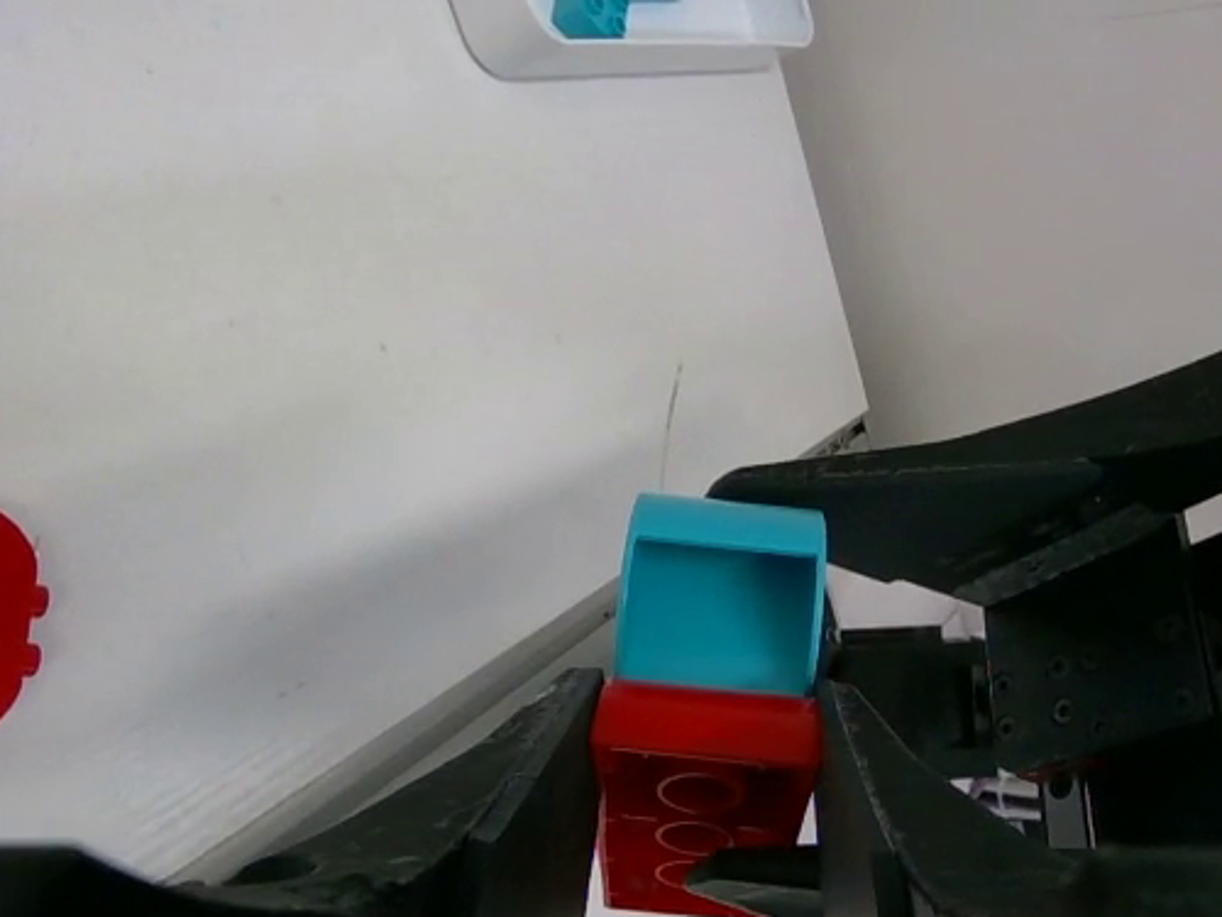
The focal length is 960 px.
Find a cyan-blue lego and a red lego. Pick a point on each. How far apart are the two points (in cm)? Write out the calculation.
Cyan-blue lego: at (722, 607), depth: about 15.0 cm
Red lego: at (705, 771), depth: about 13.4 cm
Gap across the image: about 2.3 cm
Depth gap = 15.0 - 13.4 = 1.6 cm
Distance = sqrt(gap across the image^2 + depth gap^2) = sqrt(2.3^2 + 1.6^2) = 2.8 cm
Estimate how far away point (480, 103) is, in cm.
43.0
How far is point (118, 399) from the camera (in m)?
0.298
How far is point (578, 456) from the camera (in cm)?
46.7
